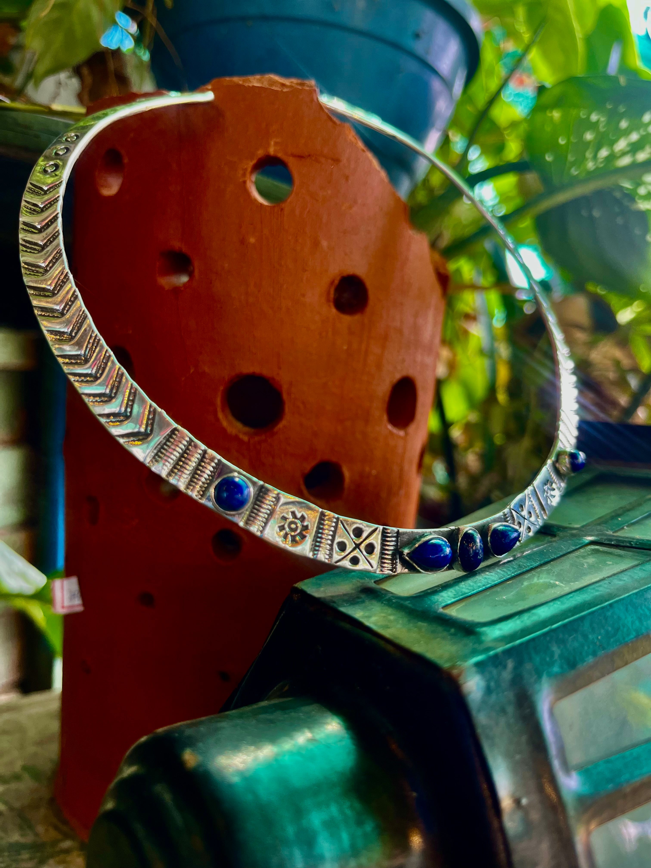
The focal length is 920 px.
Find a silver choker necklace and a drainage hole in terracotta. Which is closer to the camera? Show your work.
Silver choker necklace: pixel (215, 468), depth ≈ 19.7 cm
Drainage hole in terracotta: pixel (254, 402), depth ≈ 23.3 cm
Depths: 19.7 < 23.3
Answer: silver choker necklace
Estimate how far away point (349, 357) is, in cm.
22.1
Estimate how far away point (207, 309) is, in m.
0.213
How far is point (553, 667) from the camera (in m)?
0.178
